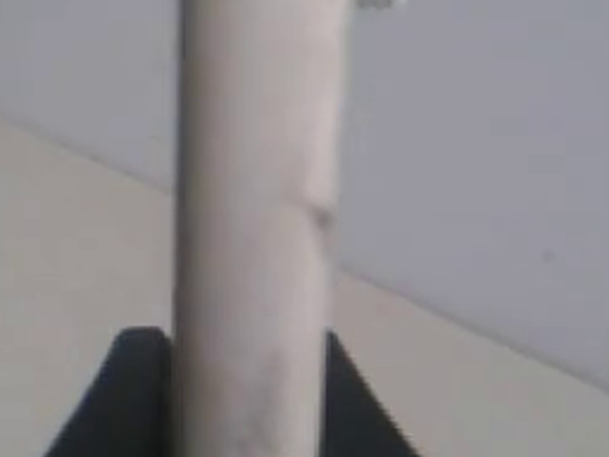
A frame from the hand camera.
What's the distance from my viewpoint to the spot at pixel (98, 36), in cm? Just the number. 56.8
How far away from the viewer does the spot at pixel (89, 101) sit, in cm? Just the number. 58.8
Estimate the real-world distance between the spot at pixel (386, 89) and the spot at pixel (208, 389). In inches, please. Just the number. 15.4
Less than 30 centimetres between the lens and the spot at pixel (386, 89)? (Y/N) N
